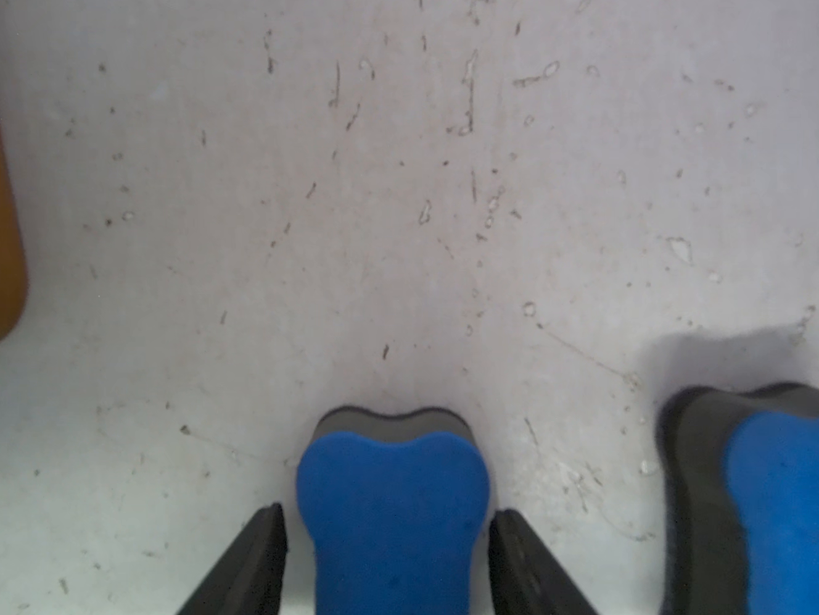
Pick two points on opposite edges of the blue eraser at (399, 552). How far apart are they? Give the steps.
Physical size ≈ 3.0 cm
Edge pixels: (315, 552), (472, 552)
Size in pixels = 472 − 315 = 157 px
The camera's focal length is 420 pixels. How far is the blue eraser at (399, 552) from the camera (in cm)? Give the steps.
Depth = focal length × physical size / size in pixels = 420 × 3.0 / 157 = 8.0 cm
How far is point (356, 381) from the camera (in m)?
0.099
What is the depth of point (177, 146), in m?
0.096
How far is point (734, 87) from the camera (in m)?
0.093
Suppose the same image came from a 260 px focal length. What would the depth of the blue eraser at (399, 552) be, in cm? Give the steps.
Depth = focal length × physical size / size in pixels = 260 × 3.0 / 157 = 5.0 cm
